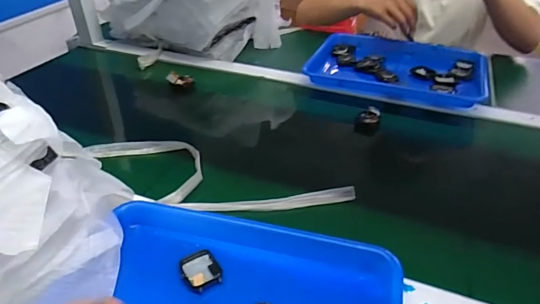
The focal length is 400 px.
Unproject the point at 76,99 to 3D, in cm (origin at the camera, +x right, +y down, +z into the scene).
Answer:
(-45.1, -12.2, 93.9)

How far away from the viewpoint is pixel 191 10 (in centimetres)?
82.2

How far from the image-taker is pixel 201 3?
2.659 ft

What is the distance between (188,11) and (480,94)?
580mm

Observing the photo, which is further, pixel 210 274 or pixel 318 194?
pixel 318 194

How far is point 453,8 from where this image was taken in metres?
0.960

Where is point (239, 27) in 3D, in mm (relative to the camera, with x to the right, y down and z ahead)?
(-73, -295, 958)

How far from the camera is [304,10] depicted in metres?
1.025

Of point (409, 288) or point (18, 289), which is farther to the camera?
point (409, 288)

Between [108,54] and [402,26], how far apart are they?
0.685 m

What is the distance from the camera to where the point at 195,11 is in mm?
820

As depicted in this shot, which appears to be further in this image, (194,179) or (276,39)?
(276,39)

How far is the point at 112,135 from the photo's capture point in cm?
102.9

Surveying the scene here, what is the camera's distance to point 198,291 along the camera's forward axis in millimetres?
409

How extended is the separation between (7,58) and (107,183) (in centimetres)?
131.3

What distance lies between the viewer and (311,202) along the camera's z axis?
1.732 ft

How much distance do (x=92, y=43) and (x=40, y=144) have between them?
655mm

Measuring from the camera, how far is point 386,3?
32.61 inches

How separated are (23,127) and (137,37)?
638 millimetres

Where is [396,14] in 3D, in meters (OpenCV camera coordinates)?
(0.262, -0.285, 0.835)

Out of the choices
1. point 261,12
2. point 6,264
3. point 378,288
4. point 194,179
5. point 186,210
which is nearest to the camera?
point 6,264

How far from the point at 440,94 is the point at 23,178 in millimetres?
631

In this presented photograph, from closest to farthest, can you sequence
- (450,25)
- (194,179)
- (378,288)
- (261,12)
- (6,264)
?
(6,264)
(378,288)
(194,179)
(261,12)
(450,25)
